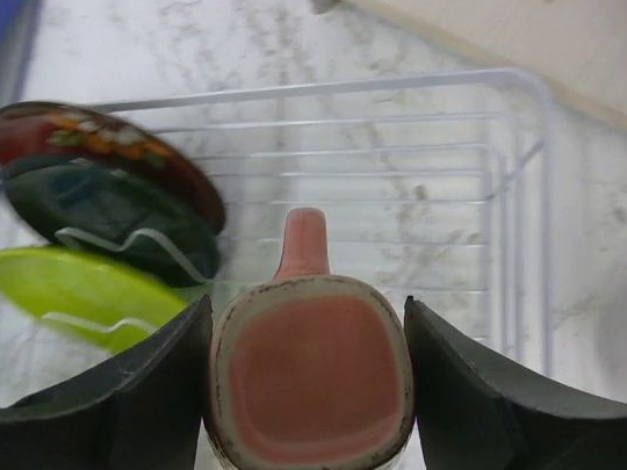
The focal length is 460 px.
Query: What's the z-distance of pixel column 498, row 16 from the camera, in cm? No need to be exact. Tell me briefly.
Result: Around 27 centimetres.
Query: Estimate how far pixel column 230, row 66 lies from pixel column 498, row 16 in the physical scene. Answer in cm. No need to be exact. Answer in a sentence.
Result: I get 22 centimetres.
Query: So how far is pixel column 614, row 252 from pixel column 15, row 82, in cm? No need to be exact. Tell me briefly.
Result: Somewhere around 56 centimetres.
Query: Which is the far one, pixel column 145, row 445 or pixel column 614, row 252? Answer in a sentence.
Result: That's pixel column 614, row 252.
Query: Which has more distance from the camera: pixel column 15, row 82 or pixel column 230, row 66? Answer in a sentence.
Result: Pixel column 15, row 82 is the farther one.
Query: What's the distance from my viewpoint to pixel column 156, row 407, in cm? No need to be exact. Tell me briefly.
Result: 9 centimetres.
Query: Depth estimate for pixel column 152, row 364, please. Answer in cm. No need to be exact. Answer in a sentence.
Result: I'd say 9 centimetres.
